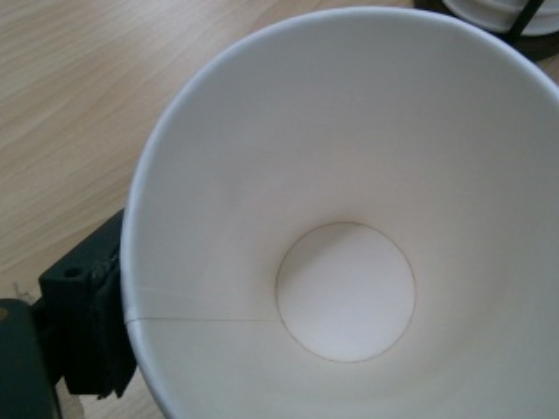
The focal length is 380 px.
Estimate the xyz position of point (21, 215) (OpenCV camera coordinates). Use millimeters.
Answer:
(-126, 3, 192)

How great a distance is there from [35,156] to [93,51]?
0.248 ft

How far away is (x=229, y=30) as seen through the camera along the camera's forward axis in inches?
9.36

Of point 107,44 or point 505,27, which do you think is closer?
point 505,27

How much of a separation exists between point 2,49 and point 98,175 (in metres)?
0.116

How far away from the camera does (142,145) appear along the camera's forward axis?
0.205m

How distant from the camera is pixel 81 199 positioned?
0.635 feet

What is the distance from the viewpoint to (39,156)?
205 mm

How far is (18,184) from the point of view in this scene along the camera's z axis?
0.199 meters

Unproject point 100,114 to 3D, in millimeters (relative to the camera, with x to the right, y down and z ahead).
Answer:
(-99, -53, 215)

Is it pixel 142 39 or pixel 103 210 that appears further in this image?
pixel 142 39

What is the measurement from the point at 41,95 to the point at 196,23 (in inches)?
3.94

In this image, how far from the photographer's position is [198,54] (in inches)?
9.05

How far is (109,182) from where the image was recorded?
19.7 cm

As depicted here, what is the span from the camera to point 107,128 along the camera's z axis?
0.691ft

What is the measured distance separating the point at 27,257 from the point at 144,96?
102 mm

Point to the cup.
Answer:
(376, 227)
